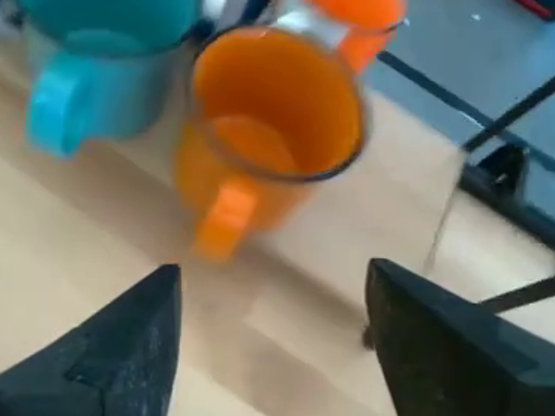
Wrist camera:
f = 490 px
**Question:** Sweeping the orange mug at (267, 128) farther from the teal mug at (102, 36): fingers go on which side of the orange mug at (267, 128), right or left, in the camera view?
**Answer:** Left.

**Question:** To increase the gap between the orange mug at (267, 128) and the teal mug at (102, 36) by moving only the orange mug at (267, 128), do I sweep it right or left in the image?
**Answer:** Right.

